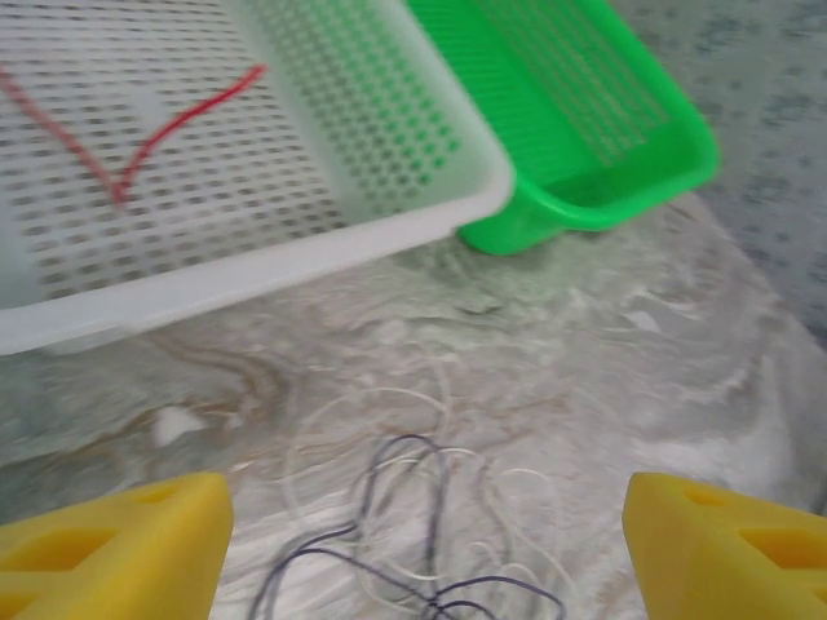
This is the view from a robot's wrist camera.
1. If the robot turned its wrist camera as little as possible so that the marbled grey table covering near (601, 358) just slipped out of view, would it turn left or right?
left
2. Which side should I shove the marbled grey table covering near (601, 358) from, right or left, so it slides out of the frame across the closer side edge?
left
